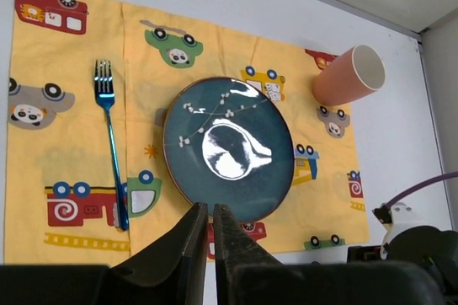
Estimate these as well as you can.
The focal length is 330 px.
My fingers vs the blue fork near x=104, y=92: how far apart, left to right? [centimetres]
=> 14.2 cm left
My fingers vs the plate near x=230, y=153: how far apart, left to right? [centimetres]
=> 1.9 cm right
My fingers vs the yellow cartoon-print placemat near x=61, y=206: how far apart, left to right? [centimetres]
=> 17.5 cm left
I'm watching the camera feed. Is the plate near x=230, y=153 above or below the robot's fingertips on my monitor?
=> Above
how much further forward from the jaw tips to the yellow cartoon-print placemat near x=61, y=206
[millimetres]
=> About 123 mm
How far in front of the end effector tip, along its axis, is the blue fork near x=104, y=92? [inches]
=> About 10.2 in
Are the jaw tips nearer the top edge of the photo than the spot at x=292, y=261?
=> Yes
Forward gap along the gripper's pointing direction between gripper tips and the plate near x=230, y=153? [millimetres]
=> About 244 mm
